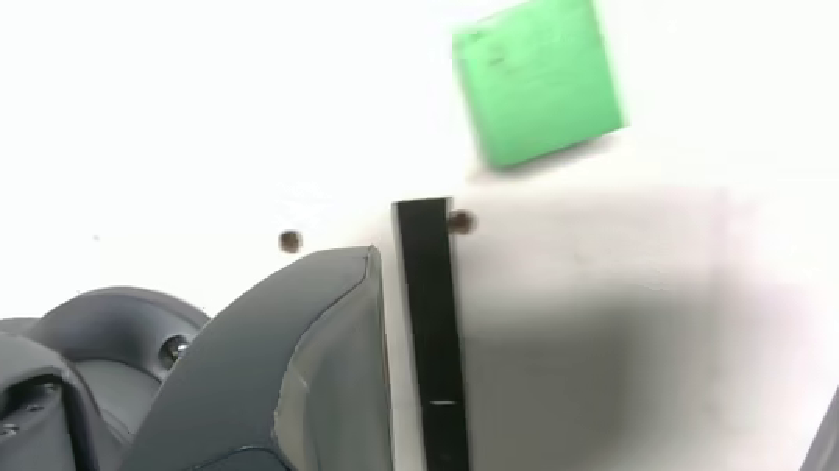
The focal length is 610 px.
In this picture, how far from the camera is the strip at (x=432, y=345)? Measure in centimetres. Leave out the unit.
23.6

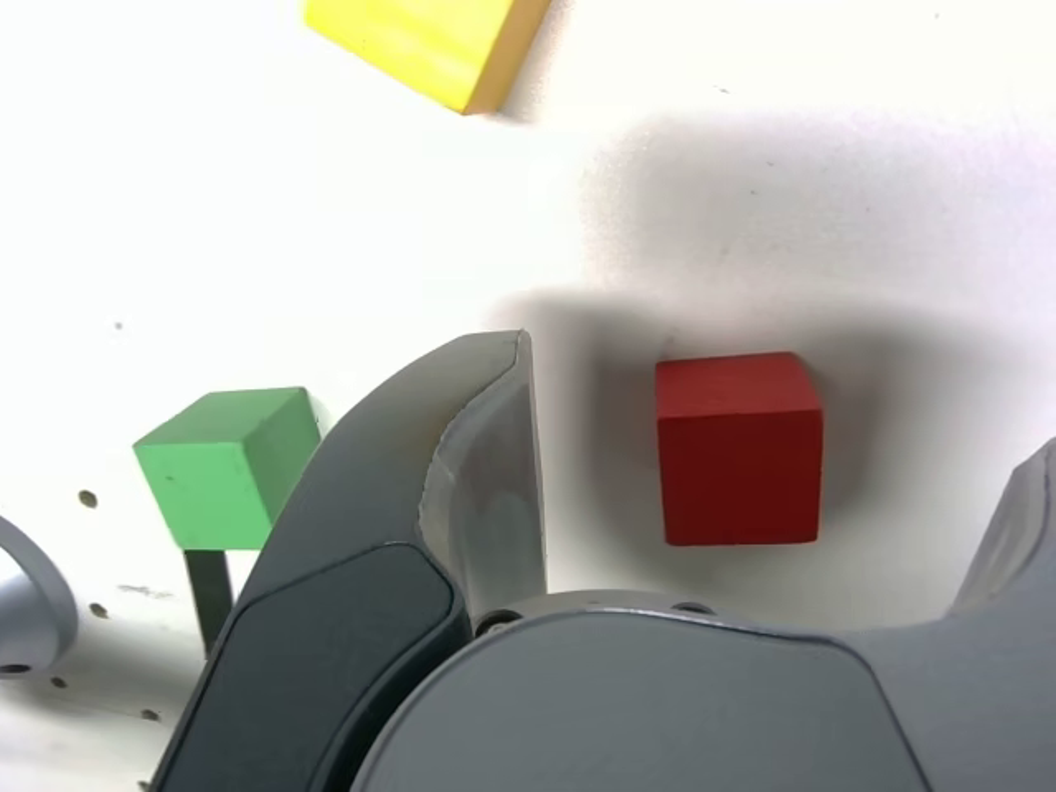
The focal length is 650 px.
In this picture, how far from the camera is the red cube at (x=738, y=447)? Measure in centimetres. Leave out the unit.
16.1

